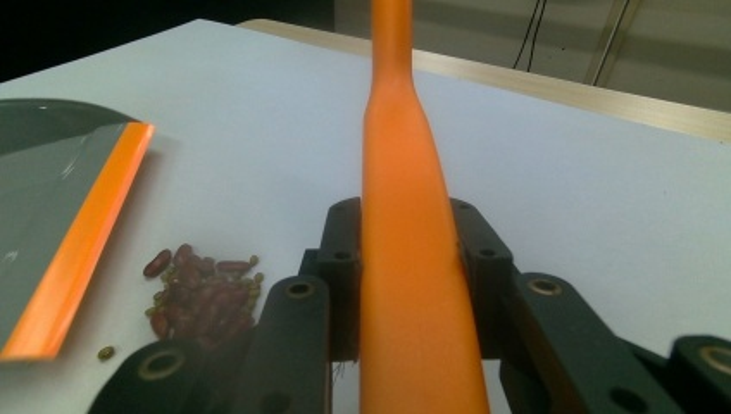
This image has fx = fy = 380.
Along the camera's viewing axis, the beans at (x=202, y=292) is 18 centimetres out.
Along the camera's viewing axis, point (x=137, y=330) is 17 centimetres out.
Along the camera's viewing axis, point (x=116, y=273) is 19 centimetres out.
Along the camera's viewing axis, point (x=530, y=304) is 6 centimetres out.
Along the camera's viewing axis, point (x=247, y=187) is 24 centimetres out.
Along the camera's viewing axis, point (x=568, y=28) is 116 centimetres out.
